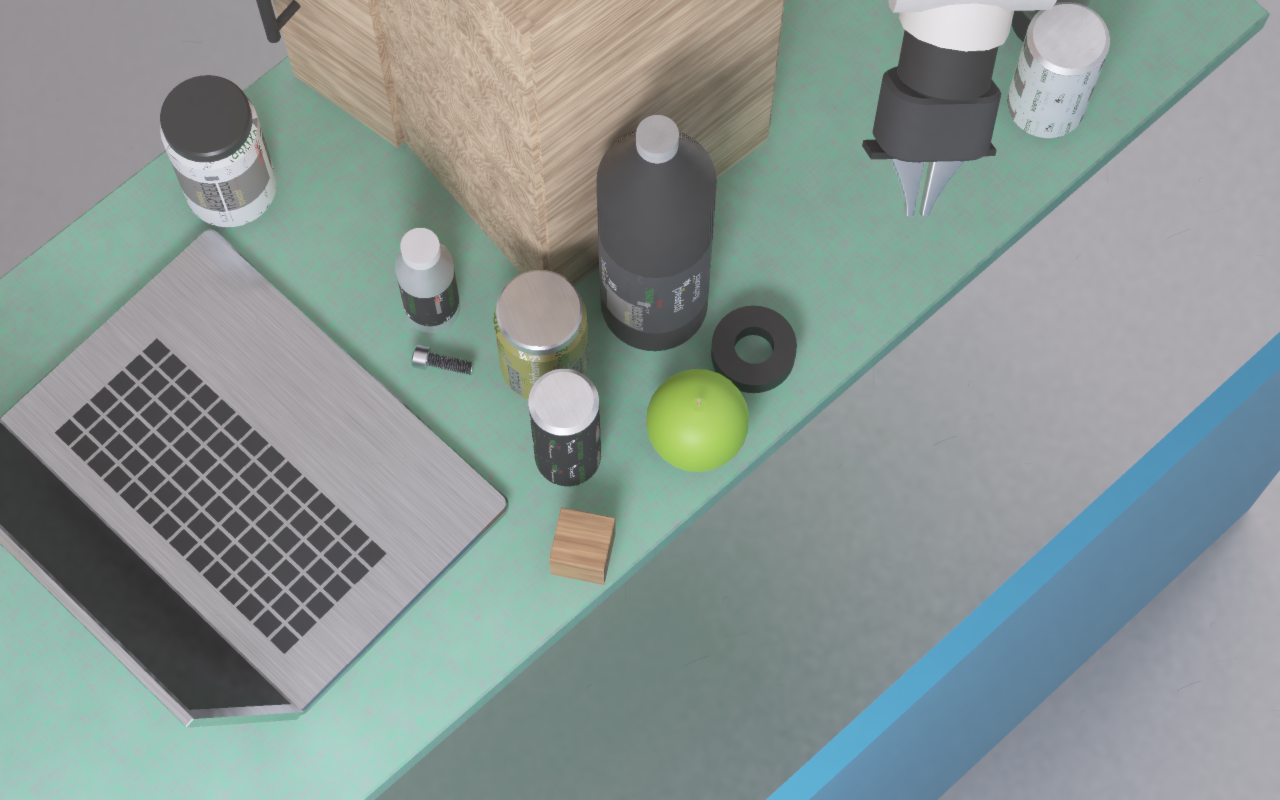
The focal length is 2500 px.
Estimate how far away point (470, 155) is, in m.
1.929
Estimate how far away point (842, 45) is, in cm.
211.9
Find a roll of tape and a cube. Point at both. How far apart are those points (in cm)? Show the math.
Roll of tape: at (761, 327), depth ≈ 201.1 cm
Cube: at (582, 546), depth ≈ 192.4 cm
Offset across the image ≈ 22.3 cm
Depth offset = 201.1 - 192.4 = 8.7 cm
Total distance = √(offset across the image² + depth offset²) = √(22.3² + 8.7²) = 23.9 cm
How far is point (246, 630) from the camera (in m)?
1.933
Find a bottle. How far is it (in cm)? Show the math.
Location: (655, 235)
Edge pixels: (598, 233), (712, 233)
Size in pixels = 712 - 598 = 114 px
Physical size ≈ 8.4 cm
Depth = focal length · physical size / size in pixels = 2500 · 8.4 / 114 = 184.2 cm
